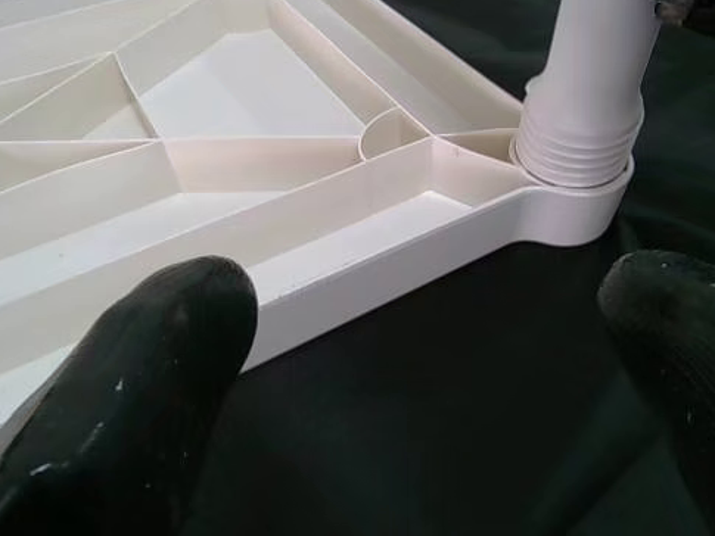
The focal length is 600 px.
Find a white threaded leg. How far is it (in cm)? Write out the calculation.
Location: (581, 118)
Endpoints: (545, 72), (641, 95)
Size in the image = sqrt((641 - 545)**2 + (95 - 72)**2) = 99 px
Real size ~ 3.5 cm
Distance from the camera = focal length * real size / size in the image = 600 * 3.5 / 99 = 21.2 cm
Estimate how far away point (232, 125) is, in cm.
29.6
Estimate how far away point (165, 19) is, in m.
0.34
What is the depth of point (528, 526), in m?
0.17
